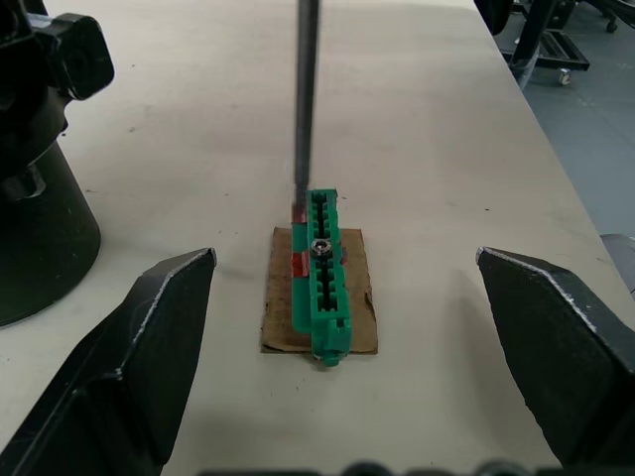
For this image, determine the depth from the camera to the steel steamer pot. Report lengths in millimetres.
No steel steamer pot in this image.
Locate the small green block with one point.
<324, 282>
